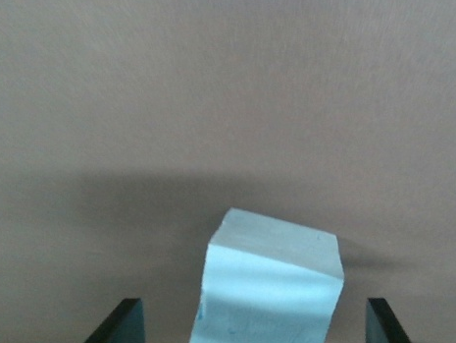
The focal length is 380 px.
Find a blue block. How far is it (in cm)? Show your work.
Pixel: (273, 278)
Opposite edges: (202, 283), (330, 317)
Size in the image = √((330 - 202)² + (317 - 283)²) = 132 px
Actual size ≈ 5.6 cm
Distance = focal length × actual size / size in the image = 380 × 5.6 / 132 = 16.1 cm
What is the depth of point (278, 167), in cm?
21.4
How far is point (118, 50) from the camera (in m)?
0.21
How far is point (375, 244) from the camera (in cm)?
22.0
